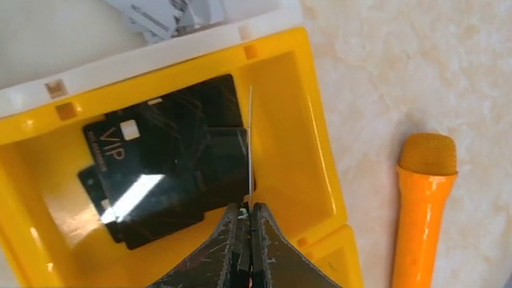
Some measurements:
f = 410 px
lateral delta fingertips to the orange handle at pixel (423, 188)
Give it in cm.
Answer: right 13.9 cm
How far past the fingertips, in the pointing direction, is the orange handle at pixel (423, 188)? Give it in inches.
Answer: 4.5 in
